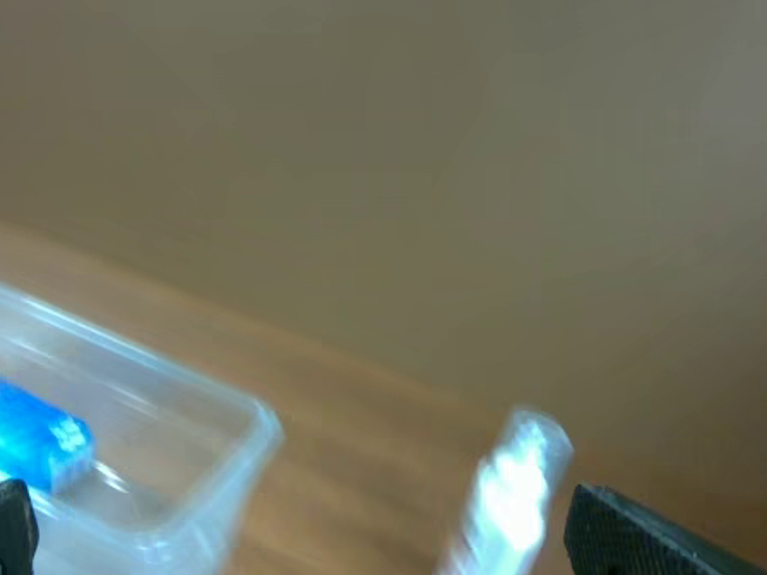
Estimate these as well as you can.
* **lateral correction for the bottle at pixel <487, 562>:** right
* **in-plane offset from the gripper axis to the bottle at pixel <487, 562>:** 9.1 cm to the right, then 17.8 cm down
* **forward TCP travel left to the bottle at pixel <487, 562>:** 14.3 cm
